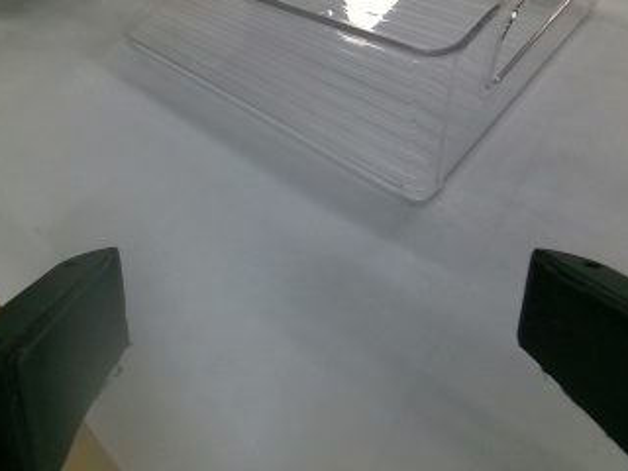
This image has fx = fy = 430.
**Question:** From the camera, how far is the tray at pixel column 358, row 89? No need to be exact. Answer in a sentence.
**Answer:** Looking through the camera, the tray at pixel column 358, row 89 is about 9 in away.

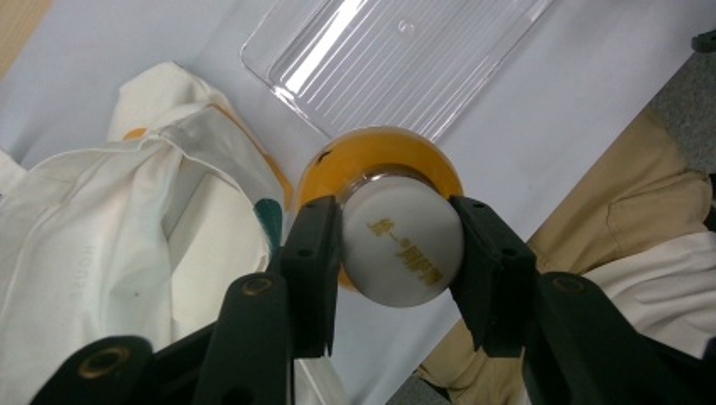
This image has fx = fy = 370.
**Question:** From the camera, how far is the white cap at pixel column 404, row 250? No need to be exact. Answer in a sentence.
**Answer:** Looking through the camera, the white cap at pixel column 404, row 250 is about 4 in away.

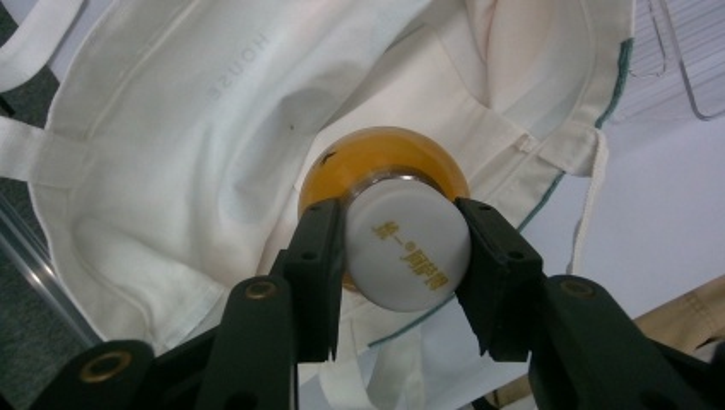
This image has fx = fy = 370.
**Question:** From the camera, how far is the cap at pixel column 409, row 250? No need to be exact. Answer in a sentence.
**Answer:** Looking through the camera, the cap at pixel column 409, row 250 is about 4 in away.

